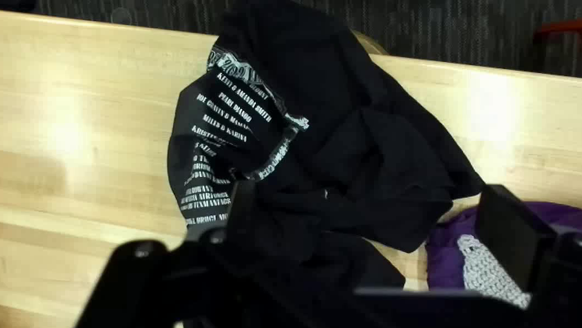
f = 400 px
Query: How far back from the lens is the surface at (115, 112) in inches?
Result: approx. 20.7 inches
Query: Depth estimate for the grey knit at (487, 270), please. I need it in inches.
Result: approx. 17.1 inches
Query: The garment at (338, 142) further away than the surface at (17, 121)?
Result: no
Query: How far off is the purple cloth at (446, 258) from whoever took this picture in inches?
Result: approx. 17.7 inches
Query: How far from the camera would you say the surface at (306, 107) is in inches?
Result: approx. 16.8 inches
